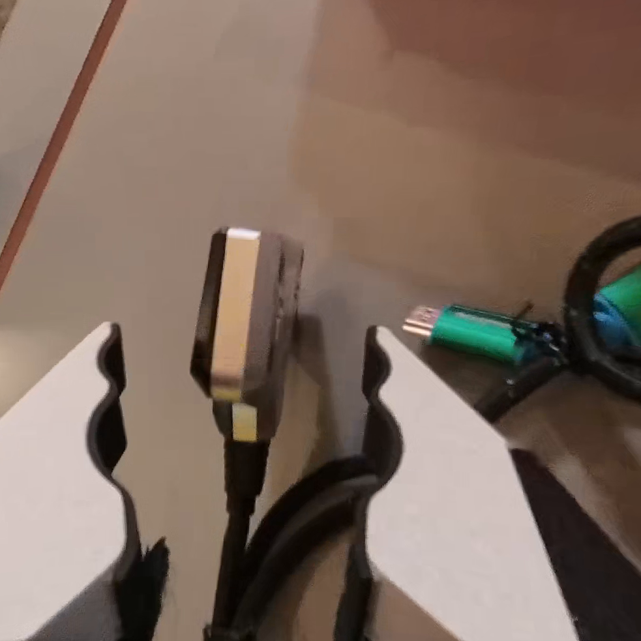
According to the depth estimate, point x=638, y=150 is 178 mm from the camera.
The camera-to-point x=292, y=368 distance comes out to 207 mm.
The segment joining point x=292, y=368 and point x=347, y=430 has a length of 35 mm.
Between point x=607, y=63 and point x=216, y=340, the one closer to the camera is point x=216, y=340.
